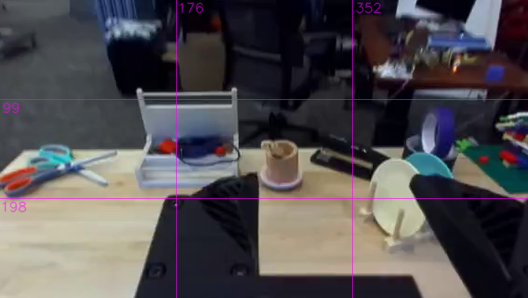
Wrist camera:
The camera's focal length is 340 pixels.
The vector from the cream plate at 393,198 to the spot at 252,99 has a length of 169.7 cm.
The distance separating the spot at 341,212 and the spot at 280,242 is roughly 12.7 cm.
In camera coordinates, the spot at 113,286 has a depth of 44.0 cm.
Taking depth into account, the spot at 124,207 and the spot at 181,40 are 338.2 cm apart.
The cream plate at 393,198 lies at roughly 50.5 cm from the camera.
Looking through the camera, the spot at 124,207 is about 57.8 cm away.
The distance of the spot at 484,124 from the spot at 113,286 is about 307.7 cm.
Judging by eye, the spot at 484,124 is 276.4 cm from the camera.
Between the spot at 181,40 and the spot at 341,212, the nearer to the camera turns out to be the spot at 341,212.
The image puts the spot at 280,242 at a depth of 51.0 cm.
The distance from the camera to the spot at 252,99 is 213.6 cm.
